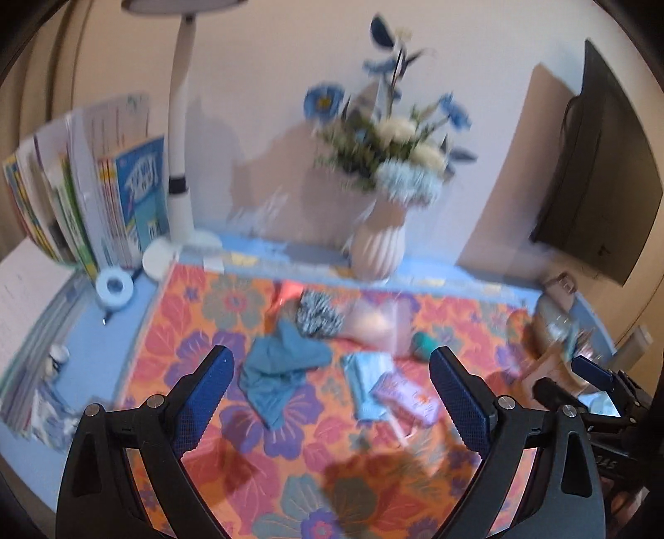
**Distance, the object near (425, 344) to the tape roll near (114, 286)? Report lengths in inches.**
18.1

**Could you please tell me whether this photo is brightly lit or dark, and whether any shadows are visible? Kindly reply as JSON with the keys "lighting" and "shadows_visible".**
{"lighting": "brightly lit", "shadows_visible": true}

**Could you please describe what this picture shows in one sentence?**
A black two-fingered gripper reaches over a light-blue desk with a colourful floral mat holding cloths and small packets, with books, a white lamp stand, a vase of flowers and a dark screen around it.

**How wide should I open the fingers to get around the black-and-white scrunchie near (318, 317)? Report lengths in inches.**
2.3

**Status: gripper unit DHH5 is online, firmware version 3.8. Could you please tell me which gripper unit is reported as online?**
The gripper unit reported as online is DHH5.

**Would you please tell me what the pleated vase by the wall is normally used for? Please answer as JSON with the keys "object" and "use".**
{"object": "vase", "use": "holding and displaying flowers"}

